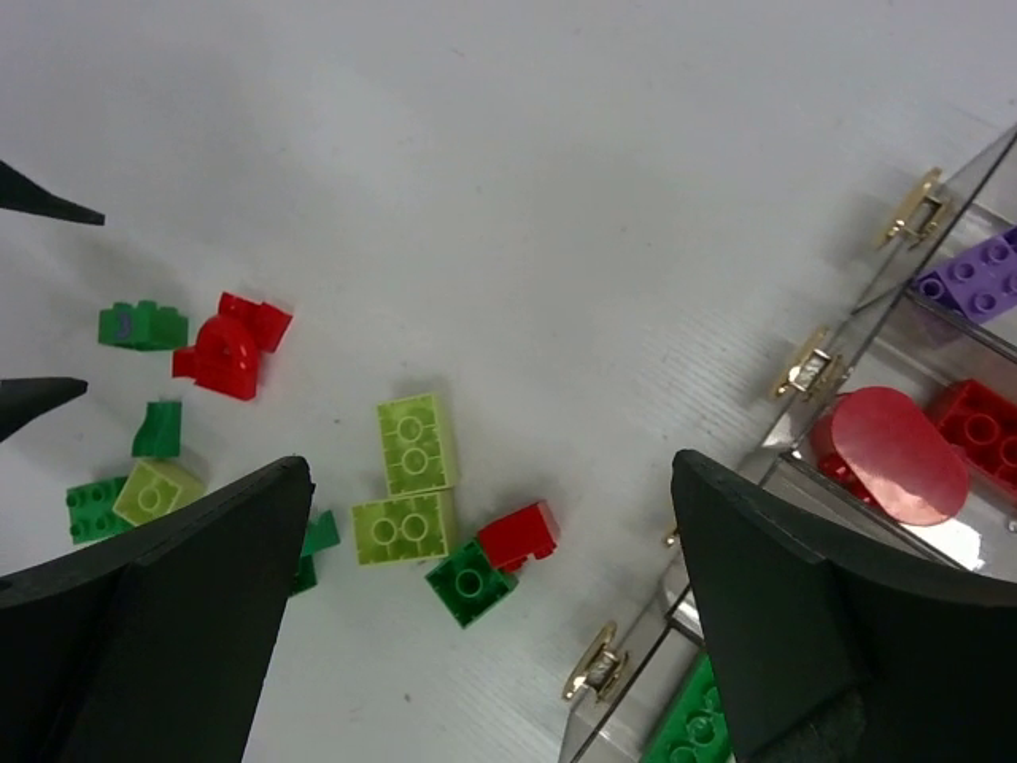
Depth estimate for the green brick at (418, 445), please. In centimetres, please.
31.4 cm.
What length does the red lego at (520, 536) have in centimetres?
3.5 cm.
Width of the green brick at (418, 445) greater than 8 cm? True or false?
False.
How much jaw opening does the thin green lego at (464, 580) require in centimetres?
2.9 cm.
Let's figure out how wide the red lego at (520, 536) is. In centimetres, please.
2.1 cm.
